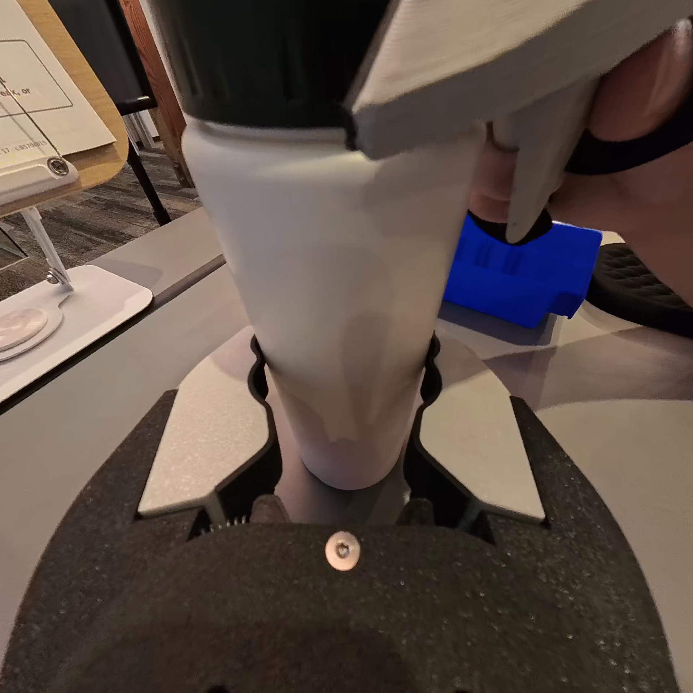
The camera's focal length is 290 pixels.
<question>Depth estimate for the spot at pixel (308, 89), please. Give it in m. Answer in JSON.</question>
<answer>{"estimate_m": 0.042}</answer>
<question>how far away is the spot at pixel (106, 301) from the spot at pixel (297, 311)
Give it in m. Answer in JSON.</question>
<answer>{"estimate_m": 0.366}</answer>
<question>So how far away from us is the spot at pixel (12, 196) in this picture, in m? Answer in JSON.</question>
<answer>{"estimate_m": 0.203}</answer>
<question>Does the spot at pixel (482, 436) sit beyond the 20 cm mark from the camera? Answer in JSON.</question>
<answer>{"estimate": false}</answer>
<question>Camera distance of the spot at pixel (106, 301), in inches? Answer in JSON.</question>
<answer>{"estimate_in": 12.9}</answer>
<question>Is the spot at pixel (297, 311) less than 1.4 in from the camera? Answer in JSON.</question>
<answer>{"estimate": false}</answer>
